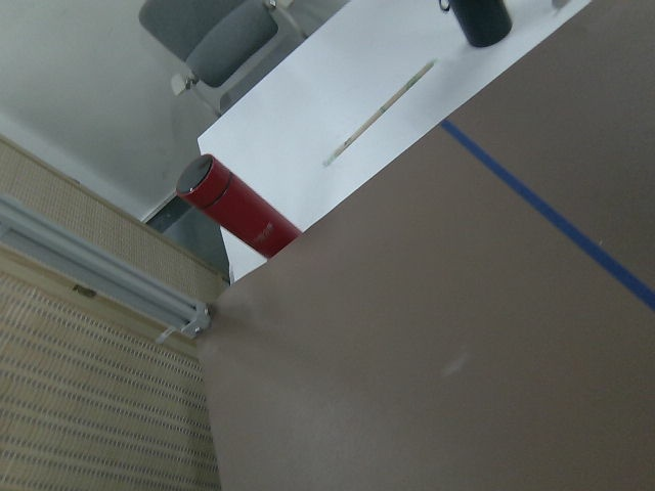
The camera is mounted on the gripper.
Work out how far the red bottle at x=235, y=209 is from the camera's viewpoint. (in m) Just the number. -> 0.557
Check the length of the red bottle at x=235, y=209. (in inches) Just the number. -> 6.1
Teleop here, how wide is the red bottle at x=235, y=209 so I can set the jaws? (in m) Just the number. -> 0.060
